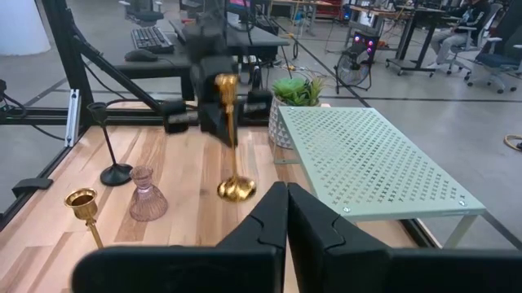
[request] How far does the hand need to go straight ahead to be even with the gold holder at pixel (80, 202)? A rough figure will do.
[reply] About 18 centimetres along the axis.
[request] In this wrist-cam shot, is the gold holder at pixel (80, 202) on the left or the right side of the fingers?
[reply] Left, I think.
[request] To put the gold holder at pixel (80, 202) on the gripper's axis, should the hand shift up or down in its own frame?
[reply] Go down.
